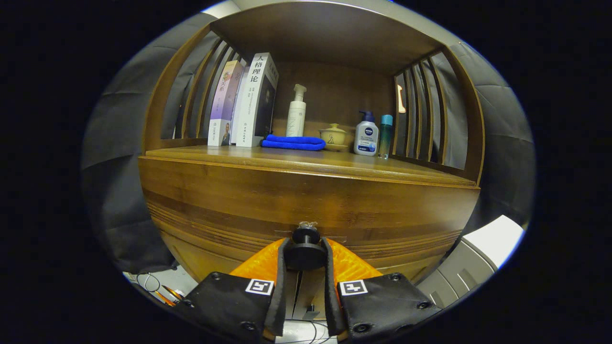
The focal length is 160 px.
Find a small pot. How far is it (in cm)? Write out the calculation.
Pixel: (332, 134)
Endpoints: (319, 132), (346, 134)
Size in the image = √((346 - 319)² + (134 - 132)²) = 27 px
Actual size ≈ 6.7 cm
Depth = focal length · actual size / size in the image = 160 · 6.7 / 27 = 39.7 cm
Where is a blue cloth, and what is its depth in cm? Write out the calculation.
Pixel: (304, 144)
Endpoints: (262, 140), (325, 144)
Size in the image = √((325 - 262)² + (144 - 140)²) = 63 px
Actual size ≈ 13.3 cm
Depth = focal length · actual size / size in the image = 160 · 13.3 / 63 = 33.8 cm
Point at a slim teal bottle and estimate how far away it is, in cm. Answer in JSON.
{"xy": [387, 118], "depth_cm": 36.0}
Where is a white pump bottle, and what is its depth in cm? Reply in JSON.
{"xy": [296, 105], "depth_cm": 34.9}
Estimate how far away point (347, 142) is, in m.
0.466
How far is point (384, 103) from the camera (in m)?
0.431
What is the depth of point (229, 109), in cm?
27.6
